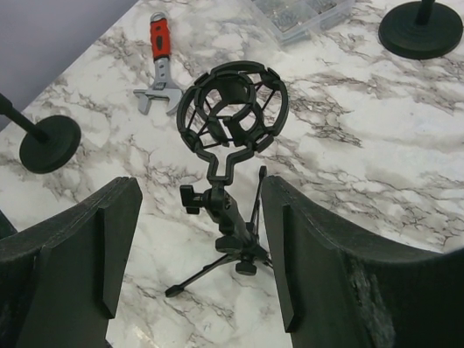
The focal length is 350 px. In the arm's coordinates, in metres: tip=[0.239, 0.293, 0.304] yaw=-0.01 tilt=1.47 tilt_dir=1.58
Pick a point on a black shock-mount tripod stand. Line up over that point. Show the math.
Black shock-mount tripod stand: pixel (207, 122)
Spot straight below the gripper: (271, 298)
Gap right in the picture ≈ -0.020 m
Gap up in the picture ≈ 0.102 m
Picture right, in the arm's axes = (cos(yaw), sin(yaw)) = (cos(-0.01), sin(-0.01)) = (1.000, -0.010)
Picture up, in the arm's axes = (-sin(yaw), cos(yaw)) = (0.010, 1.000)
Move = gap right × picture right + gap up × picture up = -0.020 × (1.000, -0.010) + 0.102 × (0.010, 1.000) = (-0.019, 0.102) m
Goal = tip + move = (0.239, 0.293) + (-0.019, 0.102) = (0.220, 0.395) m
Length of the move = √((-0.019)² + 0.102²) = 0.104 m
Lined up to begin with (within 0.02 m)? 0.104 ≥ 0.02, so no
